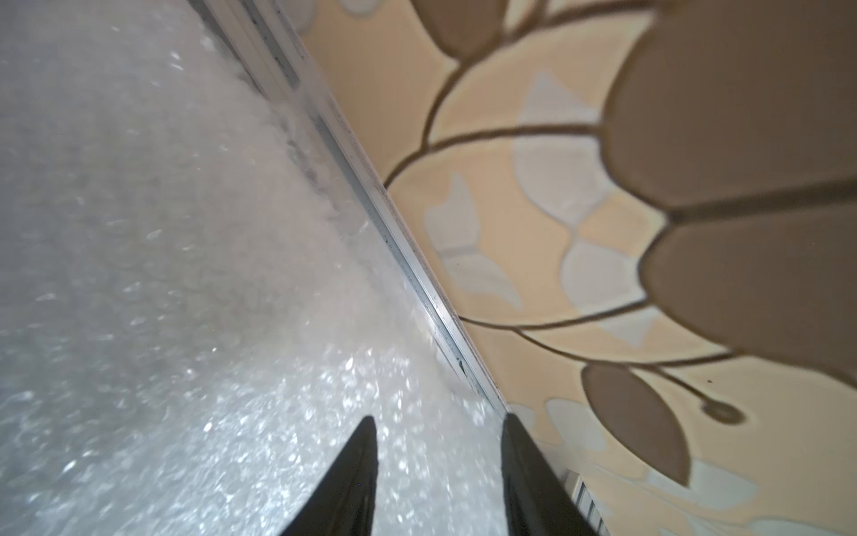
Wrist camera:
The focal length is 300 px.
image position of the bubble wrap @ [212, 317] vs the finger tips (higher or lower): higher
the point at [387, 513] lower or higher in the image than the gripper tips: lower
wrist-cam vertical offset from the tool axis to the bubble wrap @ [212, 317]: up by 0.3 inches
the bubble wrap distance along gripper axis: 1.8 inches
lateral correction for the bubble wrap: left
